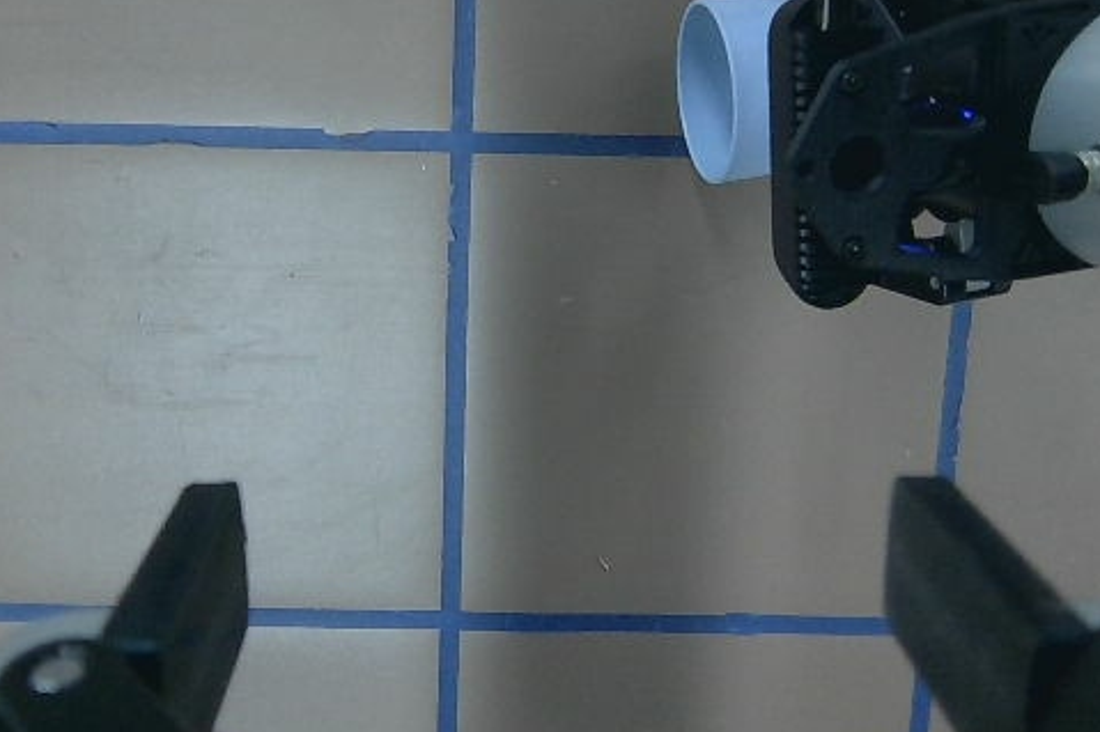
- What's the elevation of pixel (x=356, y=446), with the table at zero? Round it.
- 0cm
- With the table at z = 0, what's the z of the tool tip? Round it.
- 34cm
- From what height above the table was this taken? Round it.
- 50cm
